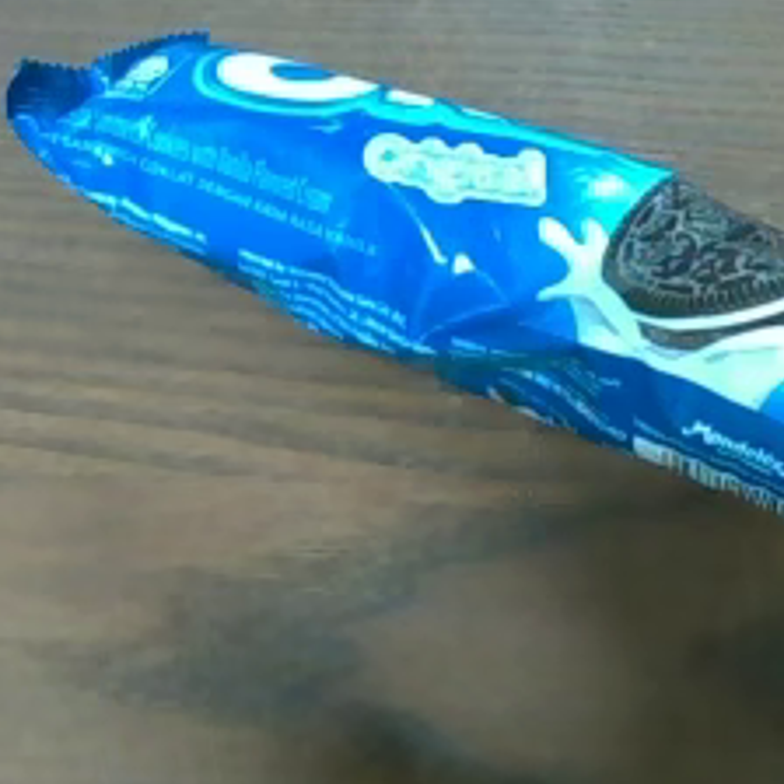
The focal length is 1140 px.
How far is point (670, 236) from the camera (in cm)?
19.0
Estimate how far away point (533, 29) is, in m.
0.26
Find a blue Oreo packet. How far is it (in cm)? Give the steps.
Position in the image: (488, 250)
Endpoints: (462, 385), (561, 134)
Size in the image = √((561 - 462)² + (385 - 134)²) = 270 px
True size ≈ 4.7 cm
Depth = focal length · true size / size in the image = 1140 · 4.7 / 270 = 19.8 cm
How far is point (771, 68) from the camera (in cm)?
25.3
